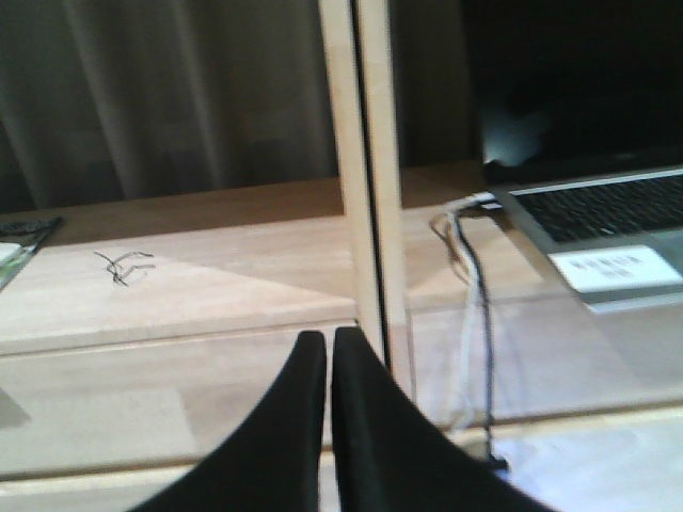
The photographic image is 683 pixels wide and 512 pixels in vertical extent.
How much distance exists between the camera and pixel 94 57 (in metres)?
0.69

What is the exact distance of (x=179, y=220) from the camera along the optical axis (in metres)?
0.63

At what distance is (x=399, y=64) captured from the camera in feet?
2.30

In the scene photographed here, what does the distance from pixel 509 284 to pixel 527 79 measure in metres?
0.26

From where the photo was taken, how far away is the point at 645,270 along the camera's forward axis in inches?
16.20

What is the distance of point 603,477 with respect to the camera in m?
0.54

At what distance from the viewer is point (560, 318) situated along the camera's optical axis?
453 millimetres

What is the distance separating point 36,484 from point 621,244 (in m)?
0.58

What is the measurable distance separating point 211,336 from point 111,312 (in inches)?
3.71

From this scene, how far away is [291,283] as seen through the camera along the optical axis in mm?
470

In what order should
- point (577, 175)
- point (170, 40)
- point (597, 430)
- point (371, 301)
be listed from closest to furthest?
1. point (371, 301)
2. point (597, 430)
3. point (577, 175)
4. point (170, 40)

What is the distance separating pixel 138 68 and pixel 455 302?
0.53 meters

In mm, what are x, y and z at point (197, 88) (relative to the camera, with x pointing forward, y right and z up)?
(720, -178, 199)

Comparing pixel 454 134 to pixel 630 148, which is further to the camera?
pixel 454 134

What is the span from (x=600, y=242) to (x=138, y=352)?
403 millimetres

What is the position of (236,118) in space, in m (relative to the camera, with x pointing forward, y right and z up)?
(0.747, -0.131, 0.163)

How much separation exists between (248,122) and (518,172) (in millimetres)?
375

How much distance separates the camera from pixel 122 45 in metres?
0.70

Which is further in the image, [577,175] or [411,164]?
[411,164]

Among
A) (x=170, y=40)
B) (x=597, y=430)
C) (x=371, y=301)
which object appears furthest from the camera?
(x=170, y=40)

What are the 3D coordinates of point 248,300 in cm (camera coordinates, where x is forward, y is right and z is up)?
(45.5, -7.0, -5.7)

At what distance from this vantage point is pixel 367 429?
77 mm
